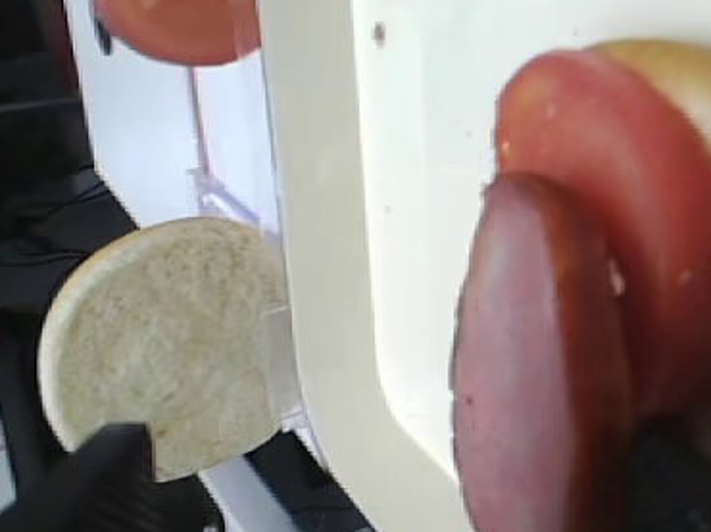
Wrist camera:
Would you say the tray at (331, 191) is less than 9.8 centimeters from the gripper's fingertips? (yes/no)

No.

